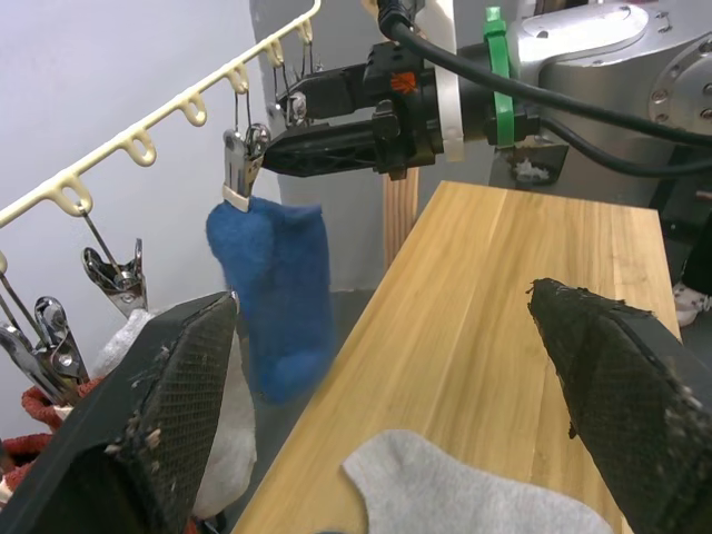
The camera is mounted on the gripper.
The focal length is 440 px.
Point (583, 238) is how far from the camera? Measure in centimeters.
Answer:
51.7 cm.
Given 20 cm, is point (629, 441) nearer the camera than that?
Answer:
yes
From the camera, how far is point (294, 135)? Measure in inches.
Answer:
8.9 in from the camera.
